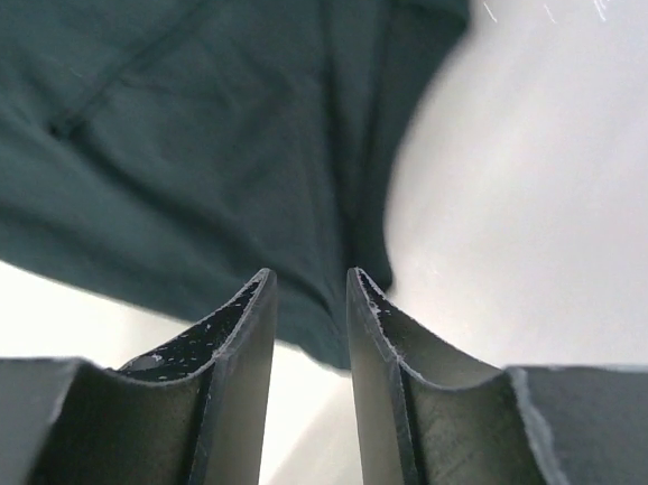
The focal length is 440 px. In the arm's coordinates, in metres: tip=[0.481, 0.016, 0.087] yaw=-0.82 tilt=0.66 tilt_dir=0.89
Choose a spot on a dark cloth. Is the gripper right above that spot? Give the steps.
Dark cloth: pixel (185, 114)
Spot straight below the gripper: (325, 232)
Offset right in the picture ≈ -0.066 m
Offset up in the picture ≈ 0.054 m
Picture right, in the arm's axes = (cos(yaw), sin(yaw)) = (cos(-0.82), sin(-0.82)) = (0.682, -0.731)
Picture up, in the arm's axes = (-sin(yaw), cos(yaw)) = (0.731, 0.682)
Move = offset right * picture right + offset up * picture up = -0.066 * (0.682, -0.731) + 0.054 * (0.731, 0.682) = (-0.006, 0.085) m
New position = tip + move = (0.481, 0.016) + (-0.006, 0.085) = (0.475, 0.101) m
Distance to move = sqrt((-0.006)^2 + 0.085^2) = 0.085 m
Lined up (within 0.02 m)? 0.085 >= 0.02, so no
